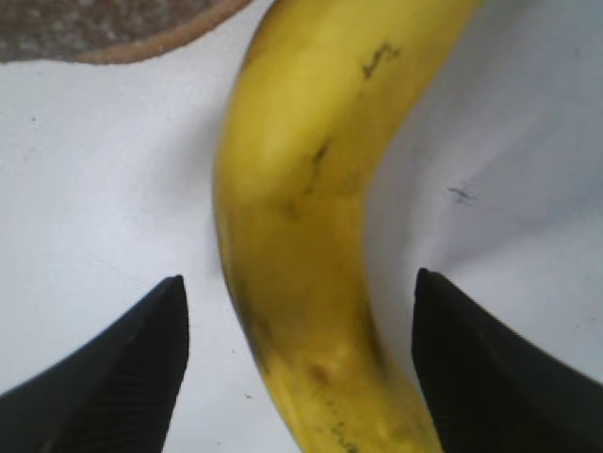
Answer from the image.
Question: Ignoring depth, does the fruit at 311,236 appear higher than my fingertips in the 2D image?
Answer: Yep

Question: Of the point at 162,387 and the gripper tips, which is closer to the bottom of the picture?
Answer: The point at 162,387

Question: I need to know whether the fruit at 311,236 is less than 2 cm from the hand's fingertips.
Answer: Nope

